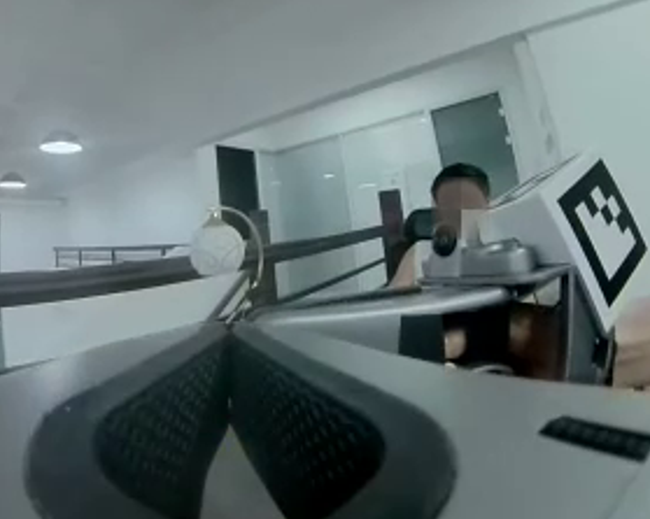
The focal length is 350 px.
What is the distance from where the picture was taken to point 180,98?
11.471 feet

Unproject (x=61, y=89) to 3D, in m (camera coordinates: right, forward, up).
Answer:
(-3.262, 3.207, 2.000)

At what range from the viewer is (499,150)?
4187 millimetres

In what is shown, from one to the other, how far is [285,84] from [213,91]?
0.910 meters

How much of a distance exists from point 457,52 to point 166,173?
12.597 ft

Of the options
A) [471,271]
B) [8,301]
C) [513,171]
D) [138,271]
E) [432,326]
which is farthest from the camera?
[513,171]

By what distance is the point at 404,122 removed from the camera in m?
4.593

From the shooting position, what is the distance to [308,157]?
17.055ft

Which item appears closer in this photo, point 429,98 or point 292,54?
point 292,54

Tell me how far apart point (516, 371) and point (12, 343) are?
7.278m

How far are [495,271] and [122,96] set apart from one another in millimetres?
4956

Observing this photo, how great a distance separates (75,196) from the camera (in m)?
4.699

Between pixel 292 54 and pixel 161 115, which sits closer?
pixel 292 54

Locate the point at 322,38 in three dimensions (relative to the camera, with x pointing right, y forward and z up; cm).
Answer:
(6.5, 276.5, 195.0)

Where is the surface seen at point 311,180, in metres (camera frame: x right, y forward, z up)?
(-0.187, 5.275, 1.178)

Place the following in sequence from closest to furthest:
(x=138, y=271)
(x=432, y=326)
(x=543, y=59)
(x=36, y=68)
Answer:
1. (x=432, y=326)
2. (x=138, y=271)
3. (x=543, y=59)
4. (x=36, y=68)

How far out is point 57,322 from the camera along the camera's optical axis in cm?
452.9

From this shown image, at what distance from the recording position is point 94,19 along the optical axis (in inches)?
94.44

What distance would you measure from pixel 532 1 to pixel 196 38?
3.336 metres

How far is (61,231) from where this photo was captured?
468.1 centimetres

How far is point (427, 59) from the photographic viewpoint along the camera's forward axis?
2504 mm

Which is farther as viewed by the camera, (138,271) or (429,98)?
(429,98)

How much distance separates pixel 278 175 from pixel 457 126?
2728 mm
